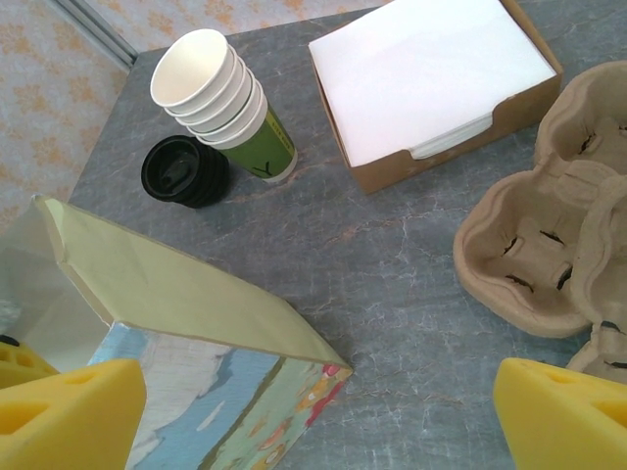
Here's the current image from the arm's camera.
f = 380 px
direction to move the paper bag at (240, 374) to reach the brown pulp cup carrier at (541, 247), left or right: right
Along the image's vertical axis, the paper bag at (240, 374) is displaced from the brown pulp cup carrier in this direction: down.
